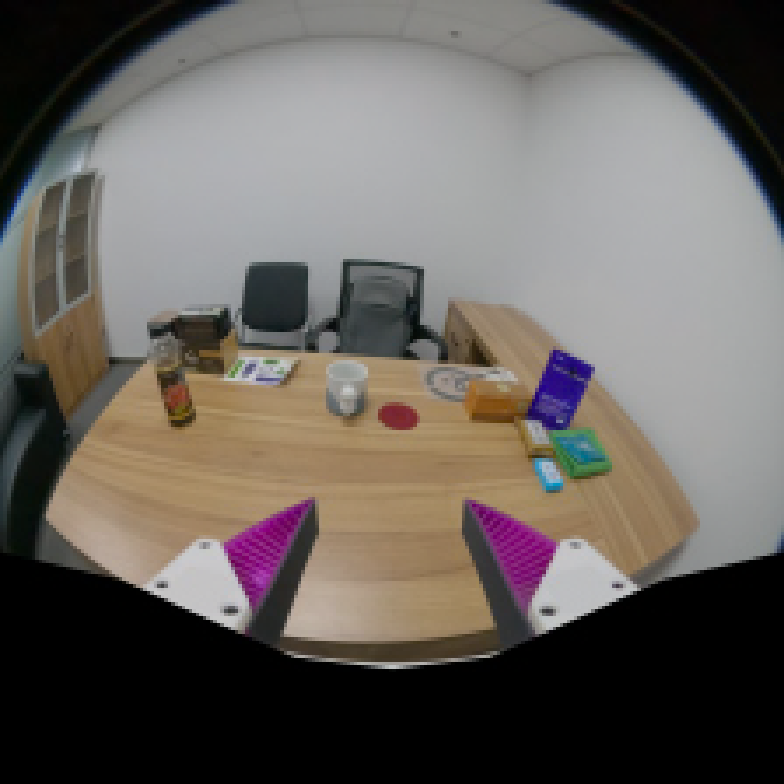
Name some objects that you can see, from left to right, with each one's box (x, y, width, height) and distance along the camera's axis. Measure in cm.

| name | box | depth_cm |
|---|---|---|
| black and brown box | [147, 312, 31, 24] | 63.7 |
| plastic drink bottle | [150, 326, 46, 101] | 45.5 |
| black and brown box | [175, 304, 63, 70] | 65.9 |
| white booklet | [224, 357, 74, 28] | 76.3 |
| black office chair | [234, 262, 74, 88] | 156.0 |
| black office chair | [308, 259, 140, 101] | 139.7 |
| white and gray mug | [326, 360, 42, 56] | 69.7 |
| red round coaster | [378, 402, 42, 28] | 69.5 |
| orange box | [466, 378, 66, 46] | 67.6 |
| small brown packet | [514, 416, 42, 42] | 62.1 |
| small blue packet | [528, 350, 67, 80] | 67.3 |
| small blue packet | [532, 458, 32, 36] | 56.0 |
| green packet | [550, 427, 62, 53] | 64.3 |
| small blue packet | [560, 434, 46, 32] | 62.1 |

